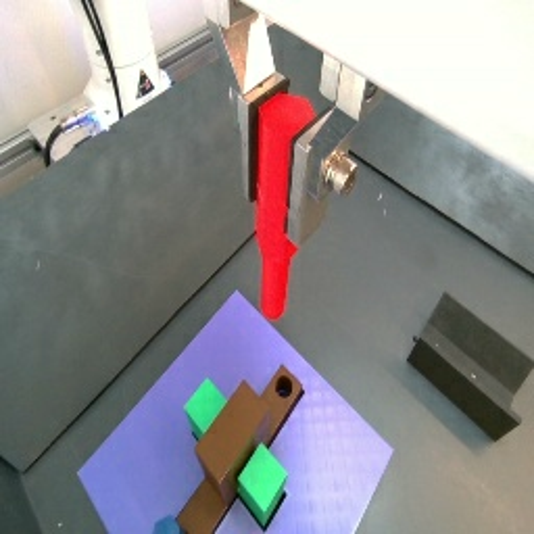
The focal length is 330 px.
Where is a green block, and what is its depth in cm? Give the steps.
Position in the image: (261, 480)
Endpoints: (243, 473), (280, 496)
Size in the image = √((280 − 243)² + (496 − 473)²) = 44 px
Actual size ≈ 3.5 cm
Distance = focal length × actual size ÷ size in the image = 330 × 3.5 ÷ 44 = 26.2 cm
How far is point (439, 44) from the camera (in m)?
0.060
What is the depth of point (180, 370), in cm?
38.0
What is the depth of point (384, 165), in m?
0.620
